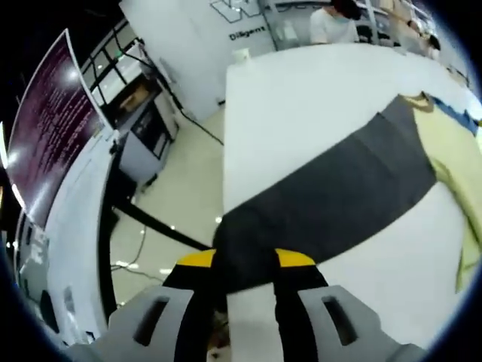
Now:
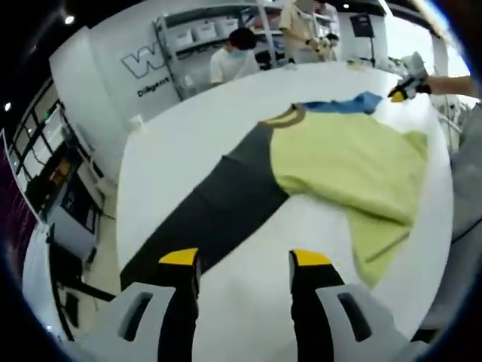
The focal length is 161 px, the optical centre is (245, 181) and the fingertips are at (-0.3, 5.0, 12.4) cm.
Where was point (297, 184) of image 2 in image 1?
[445, 173]
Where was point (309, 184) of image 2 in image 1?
[452, 177]
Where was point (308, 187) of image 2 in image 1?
[451, 180]
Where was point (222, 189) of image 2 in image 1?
[383, 147]
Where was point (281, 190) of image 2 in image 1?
[432, 172]
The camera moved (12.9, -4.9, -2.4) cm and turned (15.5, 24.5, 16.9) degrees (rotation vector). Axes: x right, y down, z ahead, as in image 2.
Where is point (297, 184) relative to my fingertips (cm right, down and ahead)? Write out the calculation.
Same point in image 1: (445, 173)
Lens distortion: too large to triangulate
Depth by eye ~ 21.3 cm
Right of the camera ~ 7.3 cm
Down from the camera ~ 0.4 cm
From the fingertips = (right, down, depth) - fingertips = (7.3, 0.4, 21.3) - (-0.3, 5.0, 12.4) = (7.6, -4.6, 8.9) cm
Between the fingers? no
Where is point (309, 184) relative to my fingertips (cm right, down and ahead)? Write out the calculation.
Same point in image 1: (452, 177)
Lens distortion: too large to triangulate
Depth by eye ~ 20.5 cm
Right of the camera ~ 8.6 cm
Down from the camera ~ 0.4 cm
From the fingertips = (right, down, depth) - fingertips = (8.6, 0.4, 20.5) - (-0.3, 5.0, 12.4) = (8.9, -4.6, 8.1) cm
Between the fingers? no
